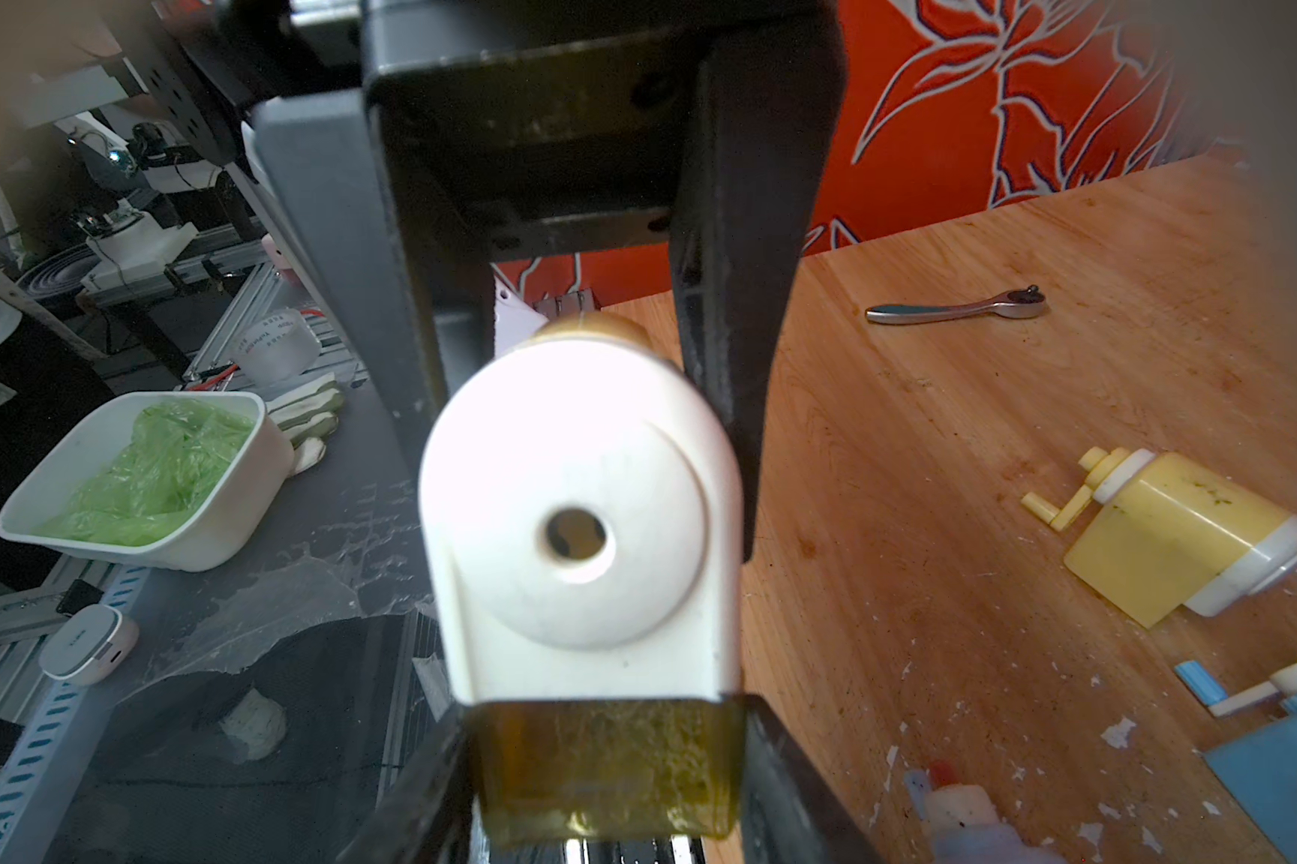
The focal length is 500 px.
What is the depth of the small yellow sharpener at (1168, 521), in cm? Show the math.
Real span ≈ 8.8 cm
Opposite edges: (1122, 609), (1198, 464)
Apparent span = √((1198 − 1122)² + (609 − 464)²) = 164 px
Distance from the camera = focal length × real span ÷ apparent span = 500 × 8.8 ÷ 164 = 26.8 cm
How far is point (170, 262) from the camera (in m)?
0.902
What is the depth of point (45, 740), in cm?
38.6
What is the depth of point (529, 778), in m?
0.076
